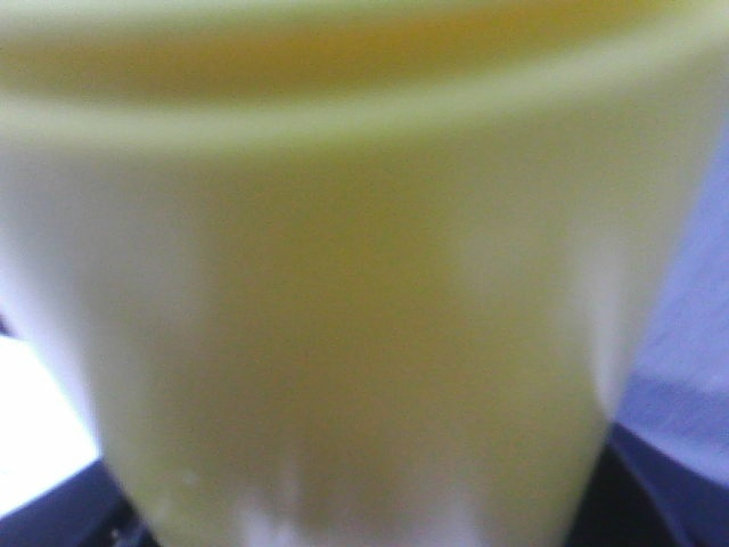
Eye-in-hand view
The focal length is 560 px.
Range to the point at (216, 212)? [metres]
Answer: 0.065m.
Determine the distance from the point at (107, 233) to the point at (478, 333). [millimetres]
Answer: 47mm.
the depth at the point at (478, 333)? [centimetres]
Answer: 6.8cm.
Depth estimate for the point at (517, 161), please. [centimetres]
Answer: 7.7cm.
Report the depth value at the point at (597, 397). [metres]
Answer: 0.121m.
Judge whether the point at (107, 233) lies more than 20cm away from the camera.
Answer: Nope.
